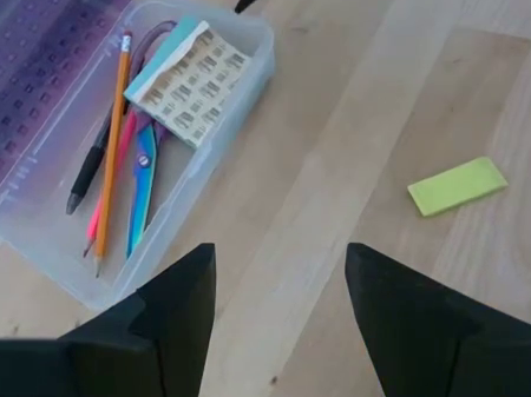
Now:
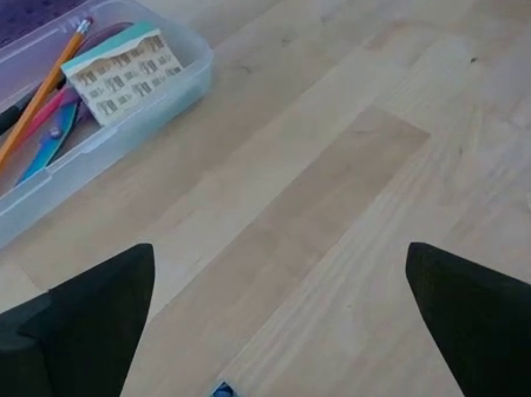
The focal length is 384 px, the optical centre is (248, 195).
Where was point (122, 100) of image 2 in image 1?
[195, 108]
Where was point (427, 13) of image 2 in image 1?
out of view
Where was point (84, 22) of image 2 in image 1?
[125, 39]
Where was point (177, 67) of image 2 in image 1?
[236, 55]
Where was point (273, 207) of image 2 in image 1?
[388, 172]
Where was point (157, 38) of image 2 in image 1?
[207, 31]
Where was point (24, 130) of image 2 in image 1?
[115, 167]
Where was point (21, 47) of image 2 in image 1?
[79, 86]
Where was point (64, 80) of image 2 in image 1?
[127, 104]
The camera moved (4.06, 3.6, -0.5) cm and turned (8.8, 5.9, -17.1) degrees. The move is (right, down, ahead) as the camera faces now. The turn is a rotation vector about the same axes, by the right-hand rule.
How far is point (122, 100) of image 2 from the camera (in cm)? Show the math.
Same point in image 1: (195, 108)
Lens distortion: small
Without the rotation = (195, 108) rotated by (-8.8, -5.9, 17.1) degrees = (176, 149)
Disparity in x = 176 - 122 = 54 px
Pixels from centre = 176 - 248 = -72 px
Depth = (focal length × move right - pixels from centre × move ahead) / disparity = (384 × 4.06 - (-72) × (-0.5)) / 54 = (1559.04 - 36) / 54 = 1523.04 / 54 = 28.2 cm
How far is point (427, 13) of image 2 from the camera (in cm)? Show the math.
Same point in image 1: out of view, so can't triangulate
Estimated depth ≈ 34.2 cm
